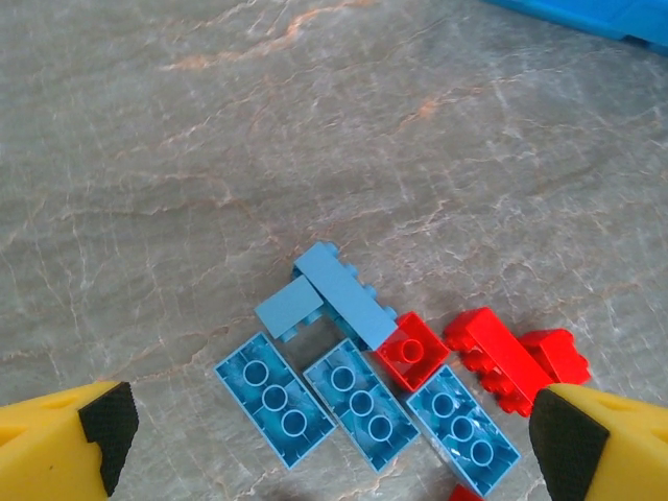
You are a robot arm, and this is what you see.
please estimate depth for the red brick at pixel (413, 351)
23.0 cm
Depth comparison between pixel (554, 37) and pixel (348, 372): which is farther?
pixel (554, 37)
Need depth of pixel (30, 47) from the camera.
26.2 cm
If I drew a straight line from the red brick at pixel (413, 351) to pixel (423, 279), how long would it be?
5.2 cm
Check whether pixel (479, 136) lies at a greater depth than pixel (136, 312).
yes
